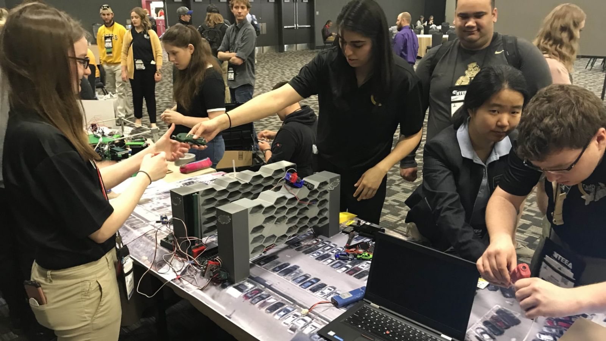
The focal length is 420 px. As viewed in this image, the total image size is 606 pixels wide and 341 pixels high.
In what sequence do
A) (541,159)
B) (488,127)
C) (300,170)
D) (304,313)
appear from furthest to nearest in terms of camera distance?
1. (300,170)
2. (488,127)
3. (304,313)
4. (541,159)

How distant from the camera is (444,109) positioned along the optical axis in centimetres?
188

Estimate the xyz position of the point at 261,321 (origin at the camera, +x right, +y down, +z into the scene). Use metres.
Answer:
(-0.11, 0.41, 1.15)

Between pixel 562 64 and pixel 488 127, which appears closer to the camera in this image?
pixel 488 127

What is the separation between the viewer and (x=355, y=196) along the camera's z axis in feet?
5.92

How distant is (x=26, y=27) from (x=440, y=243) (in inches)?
55.7

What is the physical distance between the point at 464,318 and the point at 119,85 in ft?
18.9

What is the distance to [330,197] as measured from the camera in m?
1.60

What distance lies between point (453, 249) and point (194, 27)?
6.85 feet

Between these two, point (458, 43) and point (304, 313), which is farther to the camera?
point (458, 43)

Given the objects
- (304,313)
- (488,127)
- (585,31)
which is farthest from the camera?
(585,31)

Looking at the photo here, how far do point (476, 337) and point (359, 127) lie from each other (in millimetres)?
920

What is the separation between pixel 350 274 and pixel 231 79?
3.60 meters

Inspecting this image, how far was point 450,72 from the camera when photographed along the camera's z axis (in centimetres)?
187

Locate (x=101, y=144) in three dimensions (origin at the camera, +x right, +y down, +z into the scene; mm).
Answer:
(-1163, -147, 2430)

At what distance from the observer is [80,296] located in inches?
46.1

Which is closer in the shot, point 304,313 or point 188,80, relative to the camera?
point 304,313

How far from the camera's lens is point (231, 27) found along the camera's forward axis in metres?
4.74

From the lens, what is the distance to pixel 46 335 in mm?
1929

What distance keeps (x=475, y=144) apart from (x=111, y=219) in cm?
121

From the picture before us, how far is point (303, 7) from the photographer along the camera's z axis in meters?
14.7

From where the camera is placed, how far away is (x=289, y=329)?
112 centimetres

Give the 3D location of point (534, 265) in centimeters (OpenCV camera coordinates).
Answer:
(73, 30, 133)
